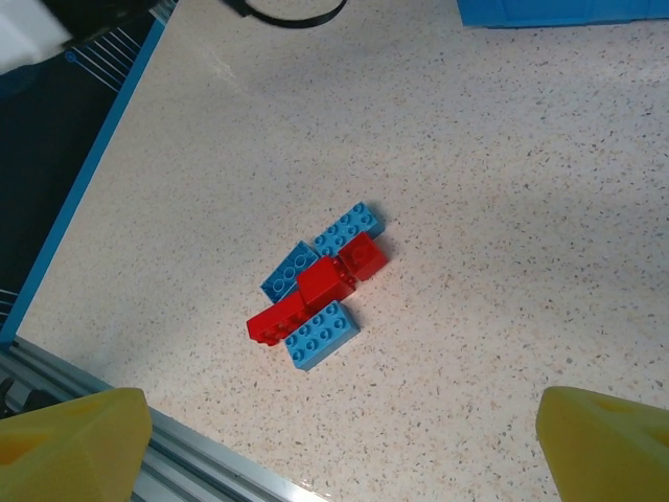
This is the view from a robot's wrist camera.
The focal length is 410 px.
To line up with the gripper, should the light blue brick @ (282,282) travel right or left across the picture?
Right.
Does steering the gripper right carry it toward the red lego @ (361,255)? Return a boolean.
True
Do the gripper's fingertips sit more than 200 mm away from the light blue lego @ (330,328), measured in a straight line? Return a boolean.
True
